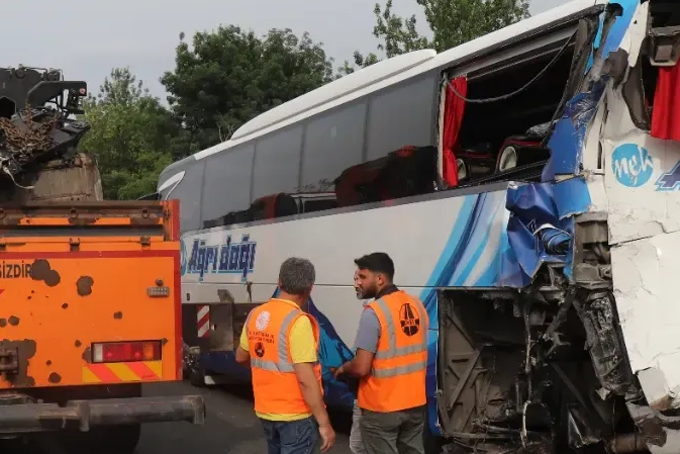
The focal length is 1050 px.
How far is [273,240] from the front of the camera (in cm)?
1193

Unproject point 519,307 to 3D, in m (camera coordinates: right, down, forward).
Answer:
(1.23, 0.55, 7.17)

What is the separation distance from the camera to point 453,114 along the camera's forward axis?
8.35 metres

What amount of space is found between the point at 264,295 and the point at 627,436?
618cm

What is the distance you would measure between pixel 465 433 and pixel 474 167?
6.84ft

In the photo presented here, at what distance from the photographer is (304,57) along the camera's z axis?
1470 inches

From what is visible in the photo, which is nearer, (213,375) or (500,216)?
(500,216)

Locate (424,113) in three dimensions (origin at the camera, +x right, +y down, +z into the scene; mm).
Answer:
(702, -936, 8636)

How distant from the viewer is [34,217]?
7593mm

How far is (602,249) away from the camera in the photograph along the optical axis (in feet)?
21.2

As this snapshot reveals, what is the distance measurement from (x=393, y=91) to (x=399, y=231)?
4.30 feet

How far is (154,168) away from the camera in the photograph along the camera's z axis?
3419 centimetres

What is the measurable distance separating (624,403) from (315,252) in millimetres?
4615

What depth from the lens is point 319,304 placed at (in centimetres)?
1069

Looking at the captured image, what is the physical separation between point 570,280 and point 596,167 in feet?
2.41

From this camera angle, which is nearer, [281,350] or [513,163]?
[281,350]

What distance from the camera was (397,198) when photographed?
29.2 feet

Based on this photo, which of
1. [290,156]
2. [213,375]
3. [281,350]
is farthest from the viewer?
[213,375]

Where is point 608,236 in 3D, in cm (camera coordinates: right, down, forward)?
(167, 6, 645)

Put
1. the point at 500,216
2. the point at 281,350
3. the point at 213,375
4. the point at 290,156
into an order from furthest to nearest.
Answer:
the point at 213,375 > the point at 290,156 > the point at 500,216 > the point at 281,350

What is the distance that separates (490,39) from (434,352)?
2422 mm

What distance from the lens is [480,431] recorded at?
7923mm

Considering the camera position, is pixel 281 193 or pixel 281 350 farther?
pixel 281 193
